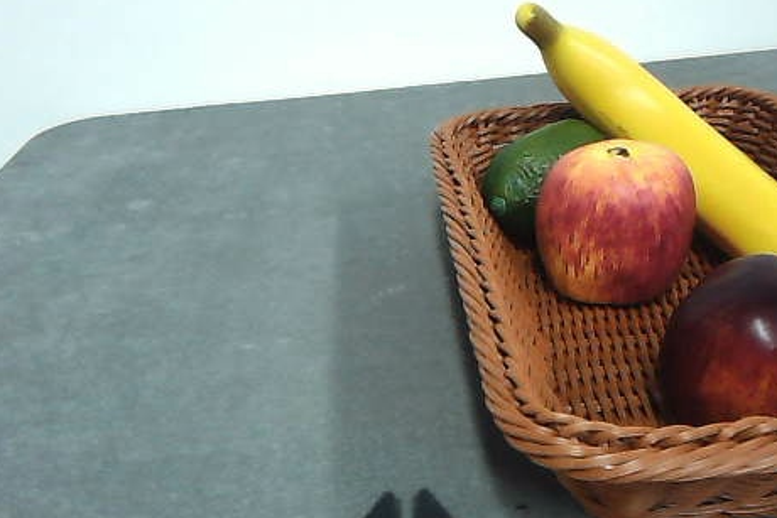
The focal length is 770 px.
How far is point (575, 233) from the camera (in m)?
0.328
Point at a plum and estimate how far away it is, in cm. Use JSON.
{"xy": [755, 341], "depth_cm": 24.5}
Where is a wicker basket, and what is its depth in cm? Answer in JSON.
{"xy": [565, 380], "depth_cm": 31.4}
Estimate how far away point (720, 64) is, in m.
0.683
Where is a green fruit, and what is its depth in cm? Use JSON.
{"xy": [532, 172], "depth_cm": 37.8}
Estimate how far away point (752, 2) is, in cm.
68.2
